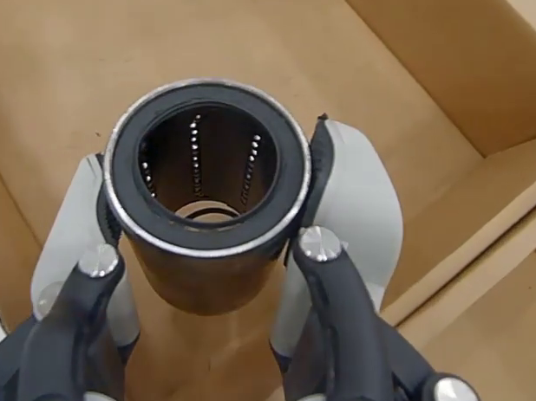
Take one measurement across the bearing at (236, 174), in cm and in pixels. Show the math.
Physical size ≈ 5.1 cm
Endpoints: (129, 239), (303, 134)
Size in pixels = √((303 - 129)² + (239 - 134)²) = 203 px
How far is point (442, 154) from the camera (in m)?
0.200
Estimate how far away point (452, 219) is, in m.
0.155
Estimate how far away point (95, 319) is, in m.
0.078
